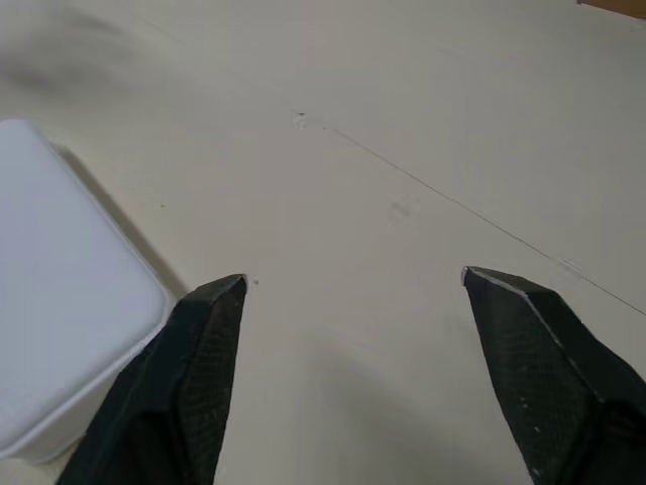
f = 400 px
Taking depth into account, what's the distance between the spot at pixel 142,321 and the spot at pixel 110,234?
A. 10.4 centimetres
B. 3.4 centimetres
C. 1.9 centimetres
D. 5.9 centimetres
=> D. 5.9 centimetres
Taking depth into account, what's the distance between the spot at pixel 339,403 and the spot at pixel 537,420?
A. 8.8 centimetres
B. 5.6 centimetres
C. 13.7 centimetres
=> B. 5.6 centimetres
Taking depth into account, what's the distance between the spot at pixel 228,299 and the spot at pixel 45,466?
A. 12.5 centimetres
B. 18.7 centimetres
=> A. 12.5 centimetres
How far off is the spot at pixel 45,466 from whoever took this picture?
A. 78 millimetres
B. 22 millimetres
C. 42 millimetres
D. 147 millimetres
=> D. 147 millimetres
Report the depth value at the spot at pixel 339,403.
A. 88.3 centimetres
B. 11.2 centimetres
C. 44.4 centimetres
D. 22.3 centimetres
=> B. 11.2 centimetres
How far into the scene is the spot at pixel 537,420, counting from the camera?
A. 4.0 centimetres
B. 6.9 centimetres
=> B. 6.9 centimetres
